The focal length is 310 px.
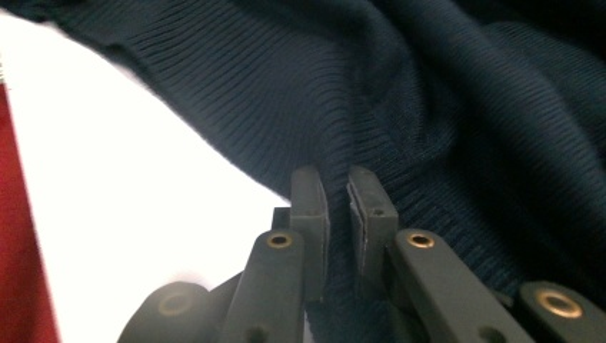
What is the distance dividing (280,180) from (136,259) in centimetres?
7.6

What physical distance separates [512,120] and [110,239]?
0.17 meters

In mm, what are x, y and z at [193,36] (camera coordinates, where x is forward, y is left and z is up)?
(156, 55, 69)

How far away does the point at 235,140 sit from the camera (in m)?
0.14

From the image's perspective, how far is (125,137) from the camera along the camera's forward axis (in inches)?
5.84

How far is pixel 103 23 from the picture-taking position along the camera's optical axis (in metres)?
0.17

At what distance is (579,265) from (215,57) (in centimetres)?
16.2

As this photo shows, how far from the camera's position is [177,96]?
0.464 ft

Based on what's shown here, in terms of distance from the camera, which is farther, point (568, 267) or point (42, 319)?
point (42, 319)

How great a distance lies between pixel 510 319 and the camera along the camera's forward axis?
4.9cm

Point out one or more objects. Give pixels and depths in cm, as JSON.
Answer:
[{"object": "hem", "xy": [236, 107], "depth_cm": 14.0}]

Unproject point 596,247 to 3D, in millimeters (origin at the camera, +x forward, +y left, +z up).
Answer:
(89, -85, -22)

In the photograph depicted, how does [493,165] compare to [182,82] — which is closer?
[493,165]

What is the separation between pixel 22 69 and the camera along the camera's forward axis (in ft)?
0.54

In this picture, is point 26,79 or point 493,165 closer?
point 493,165

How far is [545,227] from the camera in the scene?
3.85 inches

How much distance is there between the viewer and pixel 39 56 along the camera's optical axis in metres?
0.17

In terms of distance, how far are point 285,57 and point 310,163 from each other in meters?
0.06
